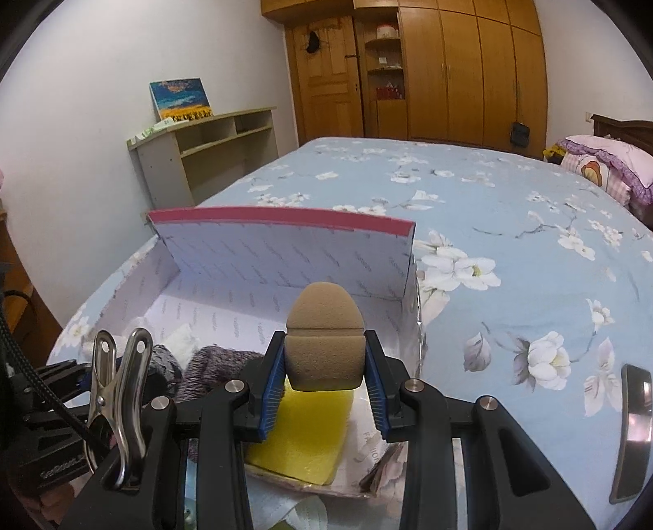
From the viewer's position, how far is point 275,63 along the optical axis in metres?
2.285

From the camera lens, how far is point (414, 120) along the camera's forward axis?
2207mm

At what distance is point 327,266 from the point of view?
0.216 metres

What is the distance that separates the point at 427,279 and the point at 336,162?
566mm

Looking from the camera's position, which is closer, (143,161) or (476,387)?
(476,387)

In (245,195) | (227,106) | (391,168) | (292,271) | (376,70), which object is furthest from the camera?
(376,70)

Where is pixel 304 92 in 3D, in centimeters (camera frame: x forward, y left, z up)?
(278.2, 28.9, 227.8)

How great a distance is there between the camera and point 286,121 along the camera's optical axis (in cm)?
281.4

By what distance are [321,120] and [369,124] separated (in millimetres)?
641

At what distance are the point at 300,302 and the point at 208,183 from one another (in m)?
1.956

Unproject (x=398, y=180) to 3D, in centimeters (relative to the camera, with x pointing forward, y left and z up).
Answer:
(53.2, -16.1, 18.9)

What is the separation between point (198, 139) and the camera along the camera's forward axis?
1434 mm

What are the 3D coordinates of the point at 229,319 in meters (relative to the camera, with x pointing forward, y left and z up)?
(0.224, 0.092, -0.051)

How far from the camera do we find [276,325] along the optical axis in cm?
21.4

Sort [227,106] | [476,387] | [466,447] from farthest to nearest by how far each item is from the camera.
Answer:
1. [227,106]
2. [476,387]
3. [466,447]

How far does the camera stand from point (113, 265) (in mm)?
1056

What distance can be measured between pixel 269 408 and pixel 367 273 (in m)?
0.150

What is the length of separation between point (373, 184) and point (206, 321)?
424 millimetres

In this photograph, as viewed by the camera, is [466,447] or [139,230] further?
[139,230]

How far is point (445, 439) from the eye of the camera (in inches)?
1.98

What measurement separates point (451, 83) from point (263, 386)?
285.7cm

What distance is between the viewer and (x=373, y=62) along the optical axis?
229.5cm

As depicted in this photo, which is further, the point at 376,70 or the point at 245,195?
the point at 376,70
